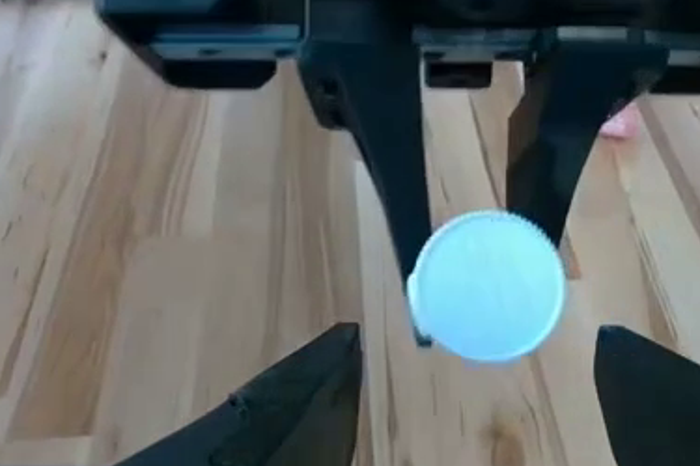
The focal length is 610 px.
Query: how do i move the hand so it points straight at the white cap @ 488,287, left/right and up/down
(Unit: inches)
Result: left: 0.0 inches; up: 0.5 inches
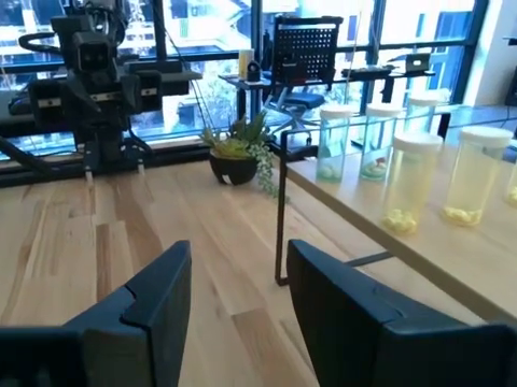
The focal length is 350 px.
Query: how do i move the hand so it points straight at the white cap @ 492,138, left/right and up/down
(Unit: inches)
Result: right: 6.1 inches; up: 0.6 inches
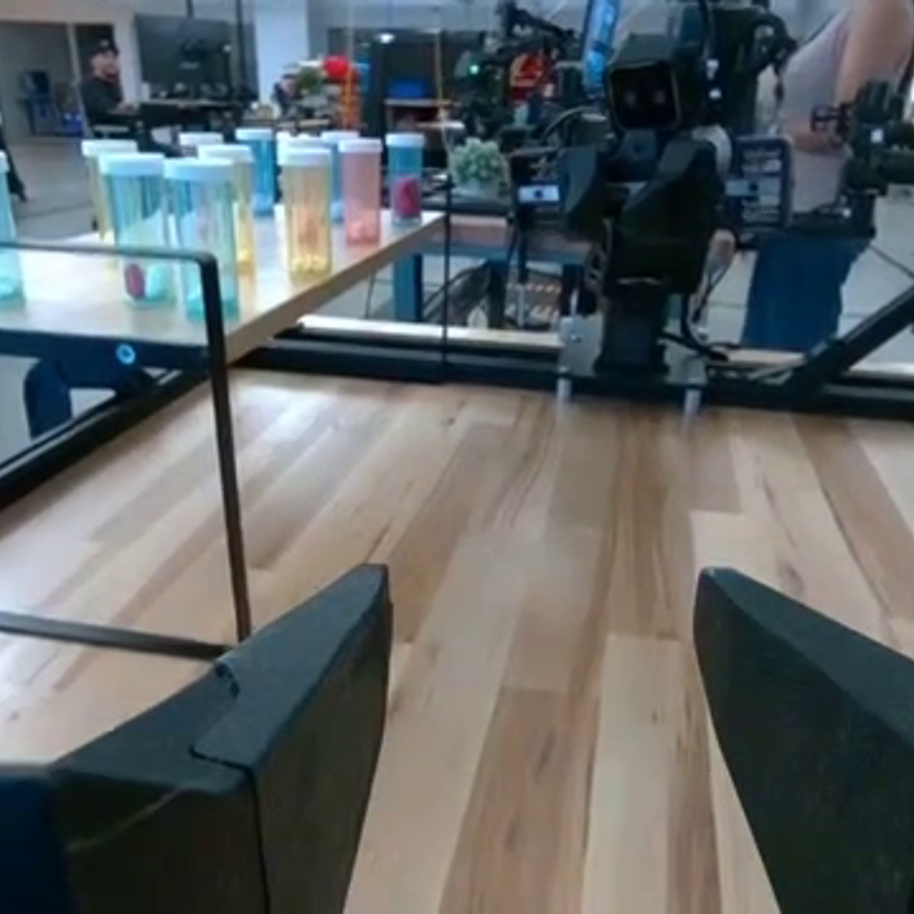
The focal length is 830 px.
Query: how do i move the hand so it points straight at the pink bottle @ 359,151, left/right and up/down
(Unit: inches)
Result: left: 3.4 inches; up: 2.5 inches
